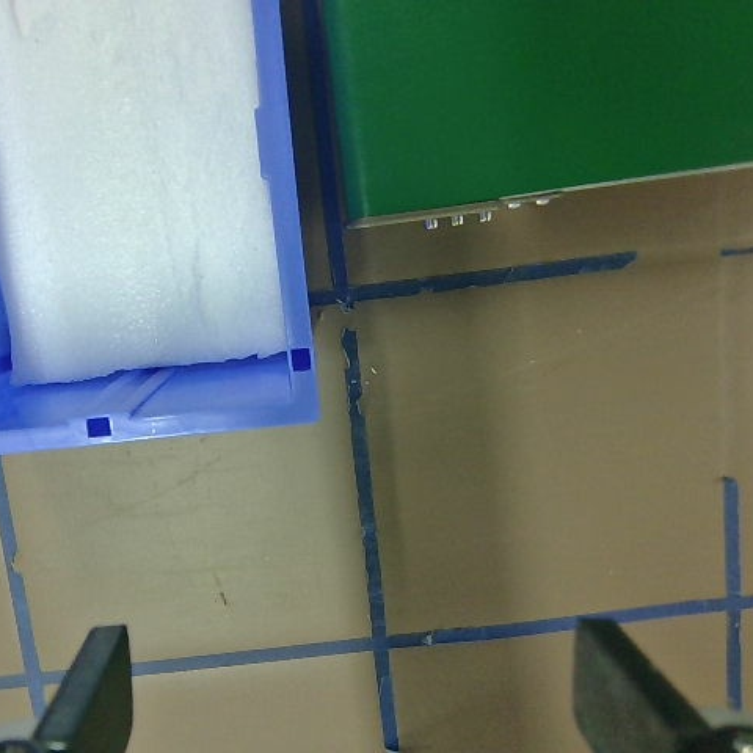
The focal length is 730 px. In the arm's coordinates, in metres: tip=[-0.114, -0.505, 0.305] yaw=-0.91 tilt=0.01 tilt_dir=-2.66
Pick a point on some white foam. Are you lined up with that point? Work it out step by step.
White foam: pixel (123, 192)
Spot straight below the gripper: (313, 410)
Gap right in the image ≈ -0.104 m
Gap up in the image ≈ 0.132 m
Image right, in the arm's axes = (cos(yaw), sin(yaw)) = (cos(-0.91), sin(-0.91)) = (0.614, -0.790)
Image up, in the arm's axes = (-sin(yaw), cos(yaw)) = (0.790, 0.614)
Move = gap right × image right + gap up × image up = -0.104 × (0.614, -0.790) + 0.132 × (0.790, 0.614) = (0.040, 0.163) m
Goal = tip + move = (-0.114, -0.505) + (0.040, 0.163) = (-0.074, -0.342) m
Length of the move = √(0.040² + 0.163²) = 0.168 m
Lined up (within 0.02 m)? 0.168 ≥ 0.02, so no
